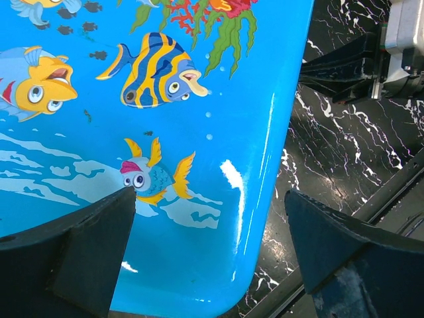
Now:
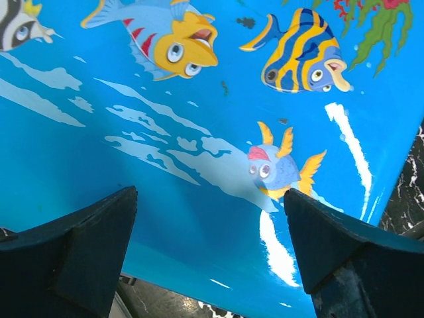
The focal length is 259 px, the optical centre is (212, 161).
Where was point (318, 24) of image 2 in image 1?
[167, 43]
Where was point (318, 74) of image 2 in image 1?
[175, 86]
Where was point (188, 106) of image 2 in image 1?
[56, 137]
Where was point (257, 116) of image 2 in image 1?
[123, 134]
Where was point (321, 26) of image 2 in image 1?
[170, 45]
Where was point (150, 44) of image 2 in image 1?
[10, 91]
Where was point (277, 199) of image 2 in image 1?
[156, 204]
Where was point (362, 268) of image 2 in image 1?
on the gripper
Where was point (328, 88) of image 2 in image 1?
[186, 96]
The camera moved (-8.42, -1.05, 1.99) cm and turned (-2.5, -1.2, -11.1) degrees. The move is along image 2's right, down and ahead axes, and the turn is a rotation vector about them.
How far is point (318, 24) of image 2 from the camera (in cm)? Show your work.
In image 1: (167, 43)
Lens distortion: small
Without the rotation = (167, 43) rotated by (2.5, 1.2, 11.1) degrees = (197, 23)
Disparity in x = 197 - 318 = -121 px
Pixels from centre = 197 - 212 = -15 px
Depth = (focal length * move right - pixels from centre * move ahead) / disparity = (259 * (-8.42) - (-15) * 1.99) / (-121) = (-2180.78 - (-29.85)) / (-121) = -2150.93 / (-121) = 17.8 cm
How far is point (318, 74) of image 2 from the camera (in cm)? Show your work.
In image 1: (175, 86)
Lens distortion: small
Without the rotation = (175, 86) rotated by (2.5, 1.2, 11.1) degrees = (196, 69)
Disparity in x = 196 - 318 = -122 px
Pixels from centre = 196 - 212 = -16 px
Depth = (focal length * move right - pixels from centre * move ahead) / disparity = (259 * (-8.42) - (-16) * 1.99) / (-122) = (-2180.78 - (-31.84)) / (-122) = -2148.94 / (-122) = 17.6 cm
